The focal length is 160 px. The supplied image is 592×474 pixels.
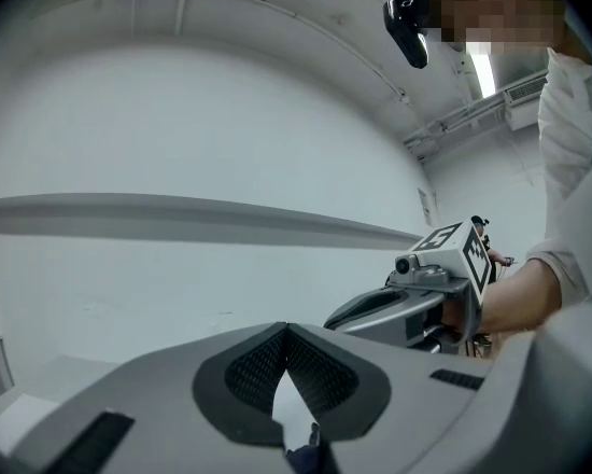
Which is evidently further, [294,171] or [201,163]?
[294,171]

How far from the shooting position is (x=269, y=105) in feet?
3.06

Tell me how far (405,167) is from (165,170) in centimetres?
265.2

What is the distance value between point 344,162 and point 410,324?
4.291 ft

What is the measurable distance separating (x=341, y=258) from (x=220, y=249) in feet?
2.63

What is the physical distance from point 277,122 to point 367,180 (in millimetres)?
861

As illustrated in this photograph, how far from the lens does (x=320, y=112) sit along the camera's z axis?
121.2 cm

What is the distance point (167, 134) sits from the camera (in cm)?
56.3

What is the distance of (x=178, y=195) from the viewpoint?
0.55m

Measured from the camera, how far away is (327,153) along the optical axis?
1.10 meters

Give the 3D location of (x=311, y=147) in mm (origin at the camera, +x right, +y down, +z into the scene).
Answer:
(110, -609, 1030)

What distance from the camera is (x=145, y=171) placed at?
19.43 inches

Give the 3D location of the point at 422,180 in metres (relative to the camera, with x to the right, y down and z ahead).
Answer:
(2.184, -0.996, 2.383)

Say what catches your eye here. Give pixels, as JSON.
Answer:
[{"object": "cloth", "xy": [313, 468]}]

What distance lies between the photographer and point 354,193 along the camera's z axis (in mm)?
1164

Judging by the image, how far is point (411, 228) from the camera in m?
1.65

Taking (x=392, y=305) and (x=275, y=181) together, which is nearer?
(x=392, y=305)

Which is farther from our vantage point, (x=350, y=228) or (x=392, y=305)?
(x=350, y=228)
